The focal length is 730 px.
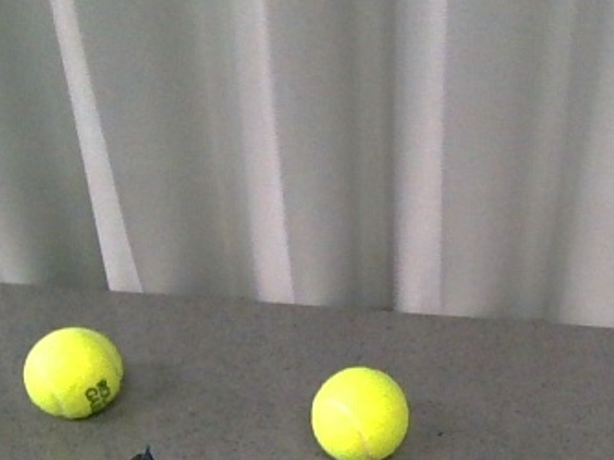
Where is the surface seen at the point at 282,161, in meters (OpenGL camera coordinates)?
(-0.020, 0.060, -0.668)

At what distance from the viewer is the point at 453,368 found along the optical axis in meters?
0.621

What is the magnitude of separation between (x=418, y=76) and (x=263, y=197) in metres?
0.184

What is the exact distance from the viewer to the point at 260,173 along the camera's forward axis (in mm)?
689

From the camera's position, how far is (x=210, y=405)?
1.933 feet

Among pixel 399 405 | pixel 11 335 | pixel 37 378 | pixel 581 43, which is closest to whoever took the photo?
pixel 399 405

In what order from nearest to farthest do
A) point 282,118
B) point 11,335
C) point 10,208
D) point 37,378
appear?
point 37,378
point 282,118
point 11,335
point 10,208

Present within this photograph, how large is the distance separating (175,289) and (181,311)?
0.139 feet

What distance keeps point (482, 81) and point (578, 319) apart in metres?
0.255

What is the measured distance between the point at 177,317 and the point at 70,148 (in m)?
0.187

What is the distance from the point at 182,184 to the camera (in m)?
0.735

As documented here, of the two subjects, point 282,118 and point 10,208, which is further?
point 10,208

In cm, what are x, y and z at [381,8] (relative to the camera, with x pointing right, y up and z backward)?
(6.3, 18.3, -62.8)

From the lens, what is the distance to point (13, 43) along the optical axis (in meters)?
0.707

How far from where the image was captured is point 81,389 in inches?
22.12

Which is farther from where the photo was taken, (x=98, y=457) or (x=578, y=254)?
(x=578, y=254)

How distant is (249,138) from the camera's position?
2.226ft

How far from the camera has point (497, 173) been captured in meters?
0.648

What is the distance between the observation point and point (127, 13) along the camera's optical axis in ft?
2.143

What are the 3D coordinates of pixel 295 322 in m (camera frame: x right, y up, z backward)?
(-0.011, -0.090, -0.708)

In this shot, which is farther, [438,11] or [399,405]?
[438,11]

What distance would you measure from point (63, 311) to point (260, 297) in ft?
0.633

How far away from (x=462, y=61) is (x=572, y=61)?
95 millimetres
